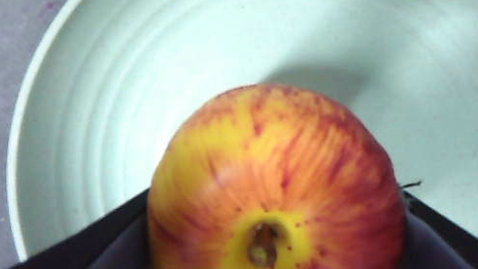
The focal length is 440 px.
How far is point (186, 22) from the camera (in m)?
0.158
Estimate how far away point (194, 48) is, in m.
0.162
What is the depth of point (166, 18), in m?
0.155
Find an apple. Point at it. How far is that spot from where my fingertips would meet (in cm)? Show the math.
Where the fingertips would meet: at (277, 196), depth ≈ 13.4 cm
Apple: at (275, 206), depth ≈ 9.9 cm
Ahead = object depth - fingertip depth = 9.9 - 13.4 = -3.5 cm
Right of the fingertips ≈ 0.0 cm
Down from the fingertips ≈ -0.5 cm
Straight-line distance = √(ahead² + right² + down²) = √((-3.5)² + 0.0² + (-0.5)²) = 3.5 cm
